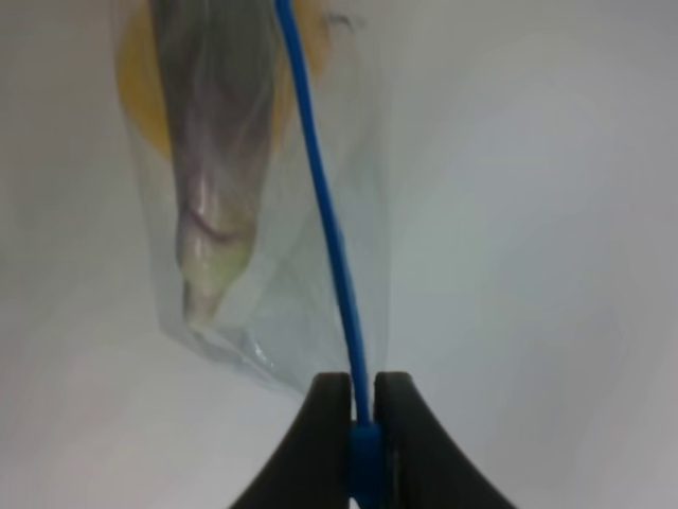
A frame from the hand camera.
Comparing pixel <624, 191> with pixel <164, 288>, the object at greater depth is pixel <624, 191>.
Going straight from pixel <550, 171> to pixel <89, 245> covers 27.1 centimetres.
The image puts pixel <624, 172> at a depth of 41.9 centimetres.
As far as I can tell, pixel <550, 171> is 40.1 centimetres from the camera.
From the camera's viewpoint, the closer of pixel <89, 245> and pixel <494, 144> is pixel <89, 245>.
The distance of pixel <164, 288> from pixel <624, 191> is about 29.4 centimetres.
